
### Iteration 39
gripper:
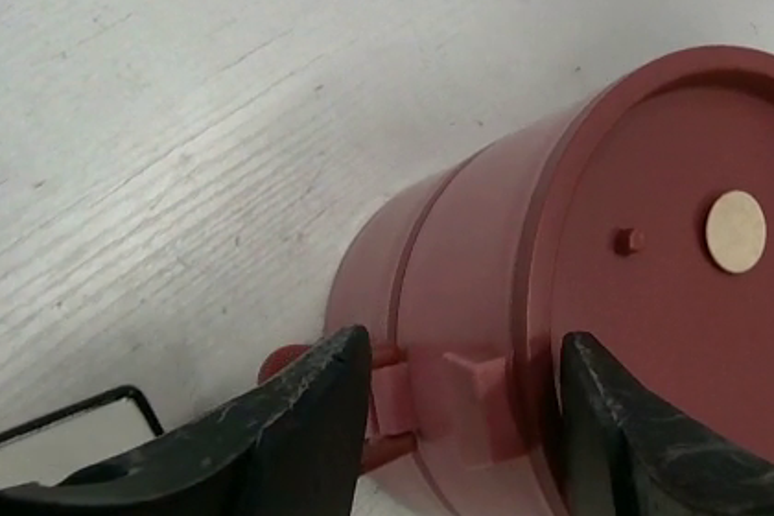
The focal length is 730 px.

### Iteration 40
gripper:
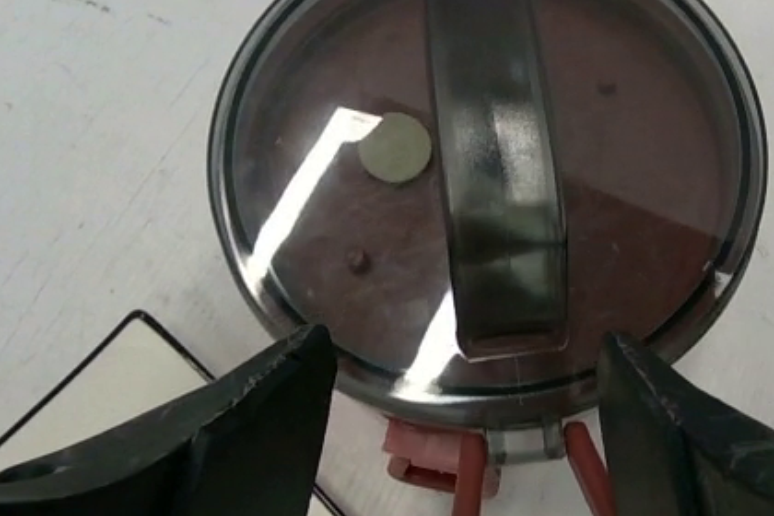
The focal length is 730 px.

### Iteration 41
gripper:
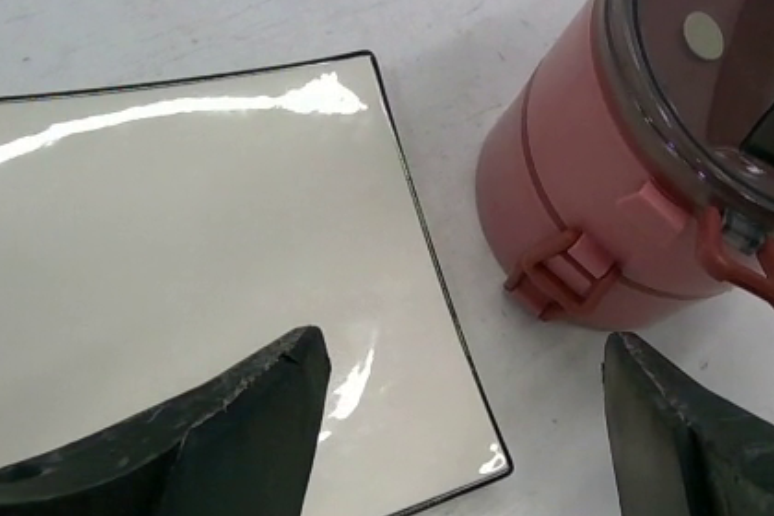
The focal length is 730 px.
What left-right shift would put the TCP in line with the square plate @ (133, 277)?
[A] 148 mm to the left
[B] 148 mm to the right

A

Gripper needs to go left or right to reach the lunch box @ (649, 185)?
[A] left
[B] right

B

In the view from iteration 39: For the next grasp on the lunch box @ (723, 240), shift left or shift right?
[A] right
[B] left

A

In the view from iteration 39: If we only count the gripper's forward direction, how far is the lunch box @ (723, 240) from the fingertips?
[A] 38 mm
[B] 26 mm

A

